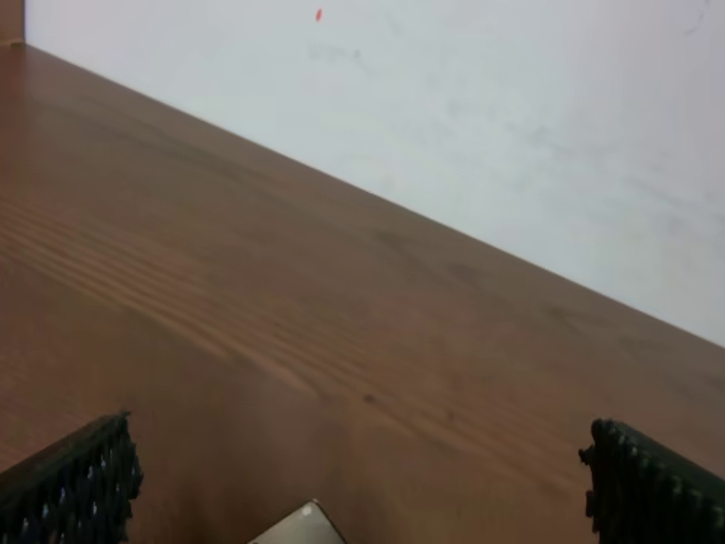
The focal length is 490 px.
Which is nearer to the camera, would you say: the point at (514,422) or the point at (681,201)?
The point at (514,422)
closest to cam between the point at (47,248) and the point at (689,154)?
The point at (47,248)
How far would I have to move to get from the point at (434,310) to the point at (689,154) in a straight line, in cm?
35.0 cm
Depth of the point at (311,398) from the viewer, in cm?
32.1 cm
Find the distance between the point at (721,64) and the camera. (Unit: cm)
48.7 cm
